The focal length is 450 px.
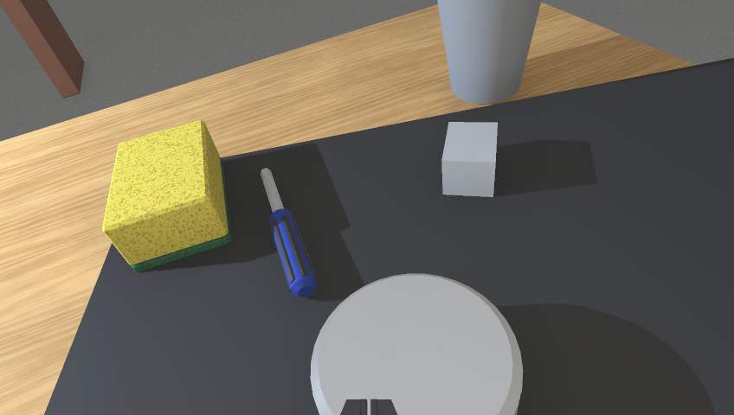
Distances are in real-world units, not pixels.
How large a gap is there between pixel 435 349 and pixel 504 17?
23.8 centimetres

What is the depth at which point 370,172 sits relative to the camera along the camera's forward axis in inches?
12.69

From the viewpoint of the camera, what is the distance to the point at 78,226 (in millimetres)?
328

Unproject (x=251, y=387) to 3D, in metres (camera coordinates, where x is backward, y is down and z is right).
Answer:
(-0.216, 0.087, -0.056)

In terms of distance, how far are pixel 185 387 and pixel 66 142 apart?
0.318m

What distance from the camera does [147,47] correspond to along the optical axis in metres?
2.361

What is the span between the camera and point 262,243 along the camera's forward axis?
0.937ft

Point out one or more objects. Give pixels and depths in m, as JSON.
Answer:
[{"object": "sponge", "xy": [167, 197], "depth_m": 0.268}, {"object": "block", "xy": [469, 159], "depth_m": 0.273}, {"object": "cup", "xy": [487, 46], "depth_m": 0.326}, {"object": "screwdriver", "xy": [289, 243], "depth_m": 0.261}, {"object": "can", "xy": [418, 350], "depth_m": 0.180}]

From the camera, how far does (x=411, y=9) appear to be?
7.273ft

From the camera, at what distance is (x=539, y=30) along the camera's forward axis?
451 millimetres

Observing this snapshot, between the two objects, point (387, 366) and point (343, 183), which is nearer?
point (387, 366)

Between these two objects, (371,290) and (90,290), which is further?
(90,290)

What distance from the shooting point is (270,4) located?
8.447 feet

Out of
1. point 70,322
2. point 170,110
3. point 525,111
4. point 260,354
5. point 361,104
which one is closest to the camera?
point 260,354

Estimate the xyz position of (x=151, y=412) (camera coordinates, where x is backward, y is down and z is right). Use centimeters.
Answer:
(-21.4, 9.8, -10.3)

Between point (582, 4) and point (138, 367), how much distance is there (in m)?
2.270

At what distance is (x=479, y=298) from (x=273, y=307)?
4.55 inches

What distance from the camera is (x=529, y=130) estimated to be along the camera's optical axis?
0.332 m
